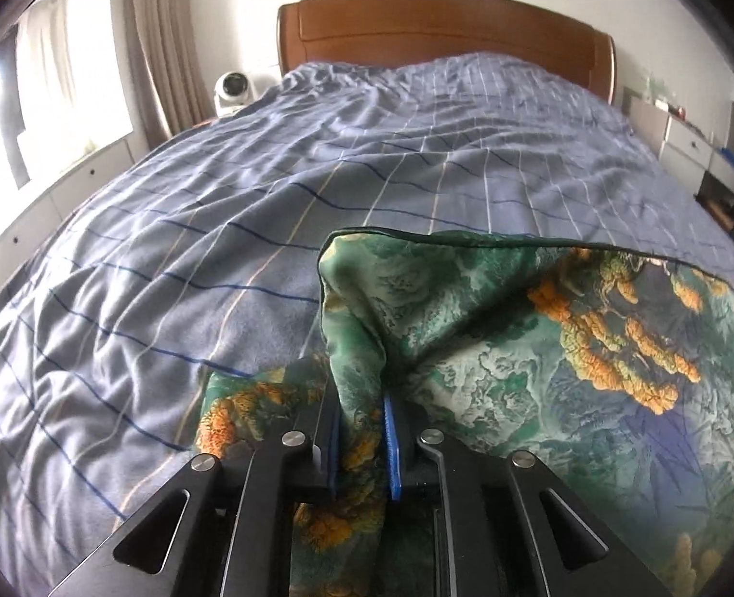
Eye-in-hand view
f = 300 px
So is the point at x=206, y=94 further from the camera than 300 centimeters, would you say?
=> No.
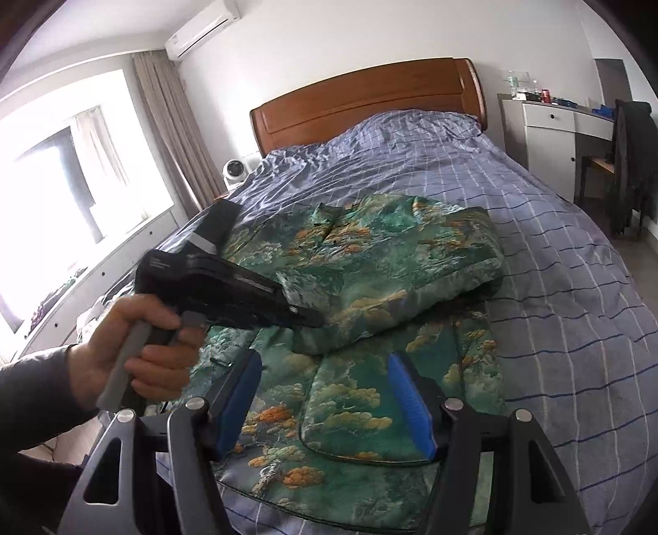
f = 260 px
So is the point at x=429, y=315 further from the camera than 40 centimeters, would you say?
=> No.
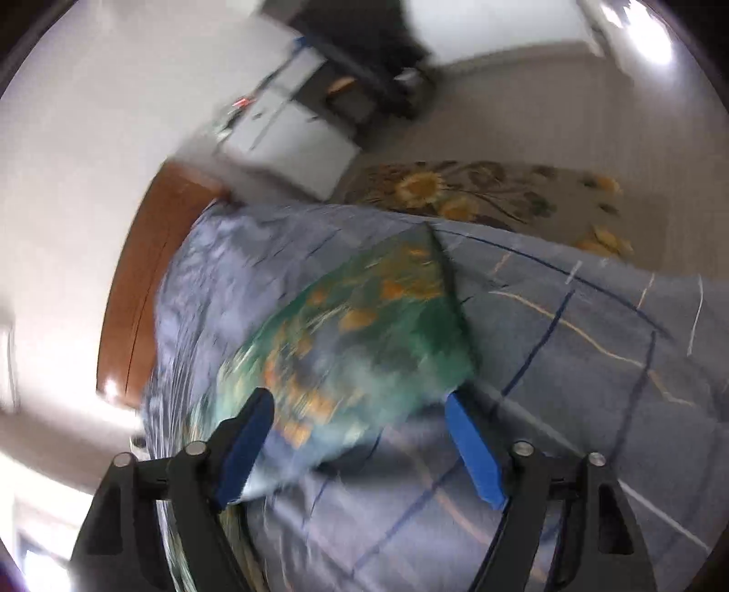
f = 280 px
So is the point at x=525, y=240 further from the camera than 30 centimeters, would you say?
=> No.
